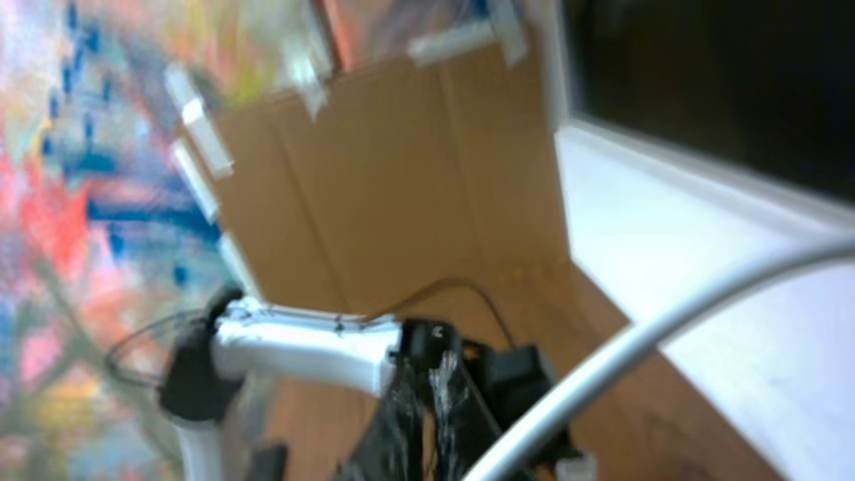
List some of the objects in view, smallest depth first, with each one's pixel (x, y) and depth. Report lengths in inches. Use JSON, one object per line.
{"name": "brown cardboard panel", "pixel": [497, 114], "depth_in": 39.1}
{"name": "brown cardboard panel", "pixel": [377, 170], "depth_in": 40.4}
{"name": "colorful abstract painting", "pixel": [103, 238], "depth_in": 40.6}
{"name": "brown cardboard panel", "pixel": [261, 205], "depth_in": 40.9}

